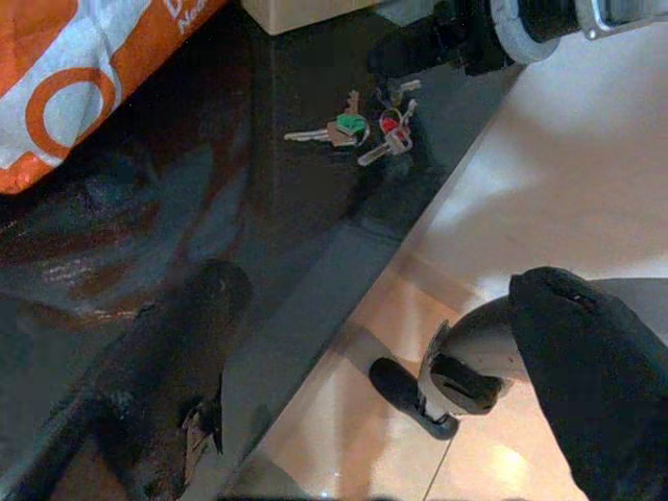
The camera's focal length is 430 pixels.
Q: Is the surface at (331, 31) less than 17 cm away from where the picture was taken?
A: No.
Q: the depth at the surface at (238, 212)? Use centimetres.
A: 27.1 cm.
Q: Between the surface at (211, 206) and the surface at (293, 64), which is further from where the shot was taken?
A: The surface at (293, 64).
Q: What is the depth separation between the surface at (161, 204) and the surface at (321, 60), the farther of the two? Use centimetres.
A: 7.4 cm.
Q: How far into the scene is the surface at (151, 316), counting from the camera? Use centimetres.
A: 7.2 cm.
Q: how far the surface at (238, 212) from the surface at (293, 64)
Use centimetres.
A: 14.3 cm.
